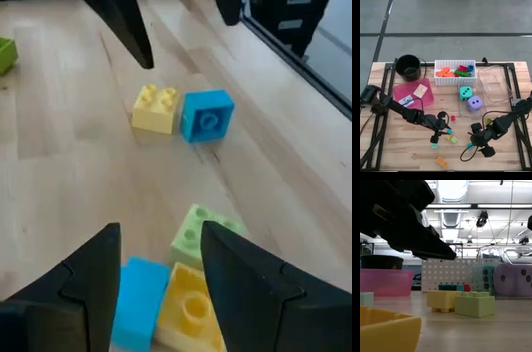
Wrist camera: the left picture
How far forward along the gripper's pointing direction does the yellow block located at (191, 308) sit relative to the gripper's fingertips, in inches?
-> 0.7 in
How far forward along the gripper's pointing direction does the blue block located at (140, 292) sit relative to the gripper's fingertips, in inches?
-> 0.6 in
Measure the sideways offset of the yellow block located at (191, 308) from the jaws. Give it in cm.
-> 1.5 cm right
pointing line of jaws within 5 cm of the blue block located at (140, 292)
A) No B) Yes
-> B
